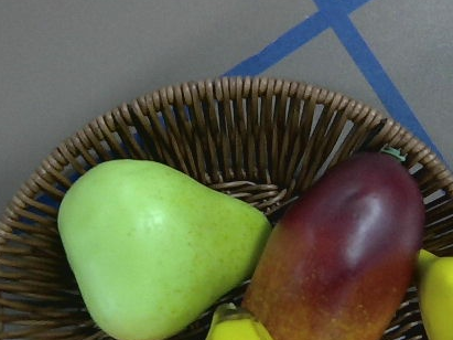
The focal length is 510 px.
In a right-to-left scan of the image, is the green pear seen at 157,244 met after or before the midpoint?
after
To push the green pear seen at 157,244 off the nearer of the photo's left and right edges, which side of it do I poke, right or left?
right
